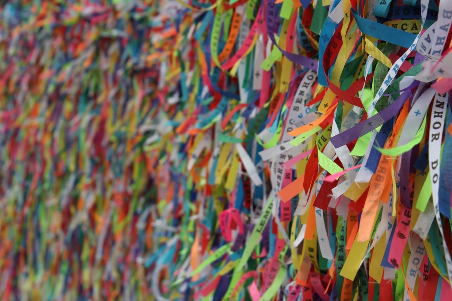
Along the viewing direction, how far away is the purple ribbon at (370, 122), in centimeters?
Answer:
73.1
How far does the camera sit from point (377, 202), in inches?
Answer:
28.7
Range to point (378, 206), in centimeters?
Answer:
73.5
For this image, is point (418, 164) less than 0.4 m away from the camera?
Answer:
no
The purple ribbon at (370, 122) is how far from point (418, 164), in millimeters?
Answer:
71
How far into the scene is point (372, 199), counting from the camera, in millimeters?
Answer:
729
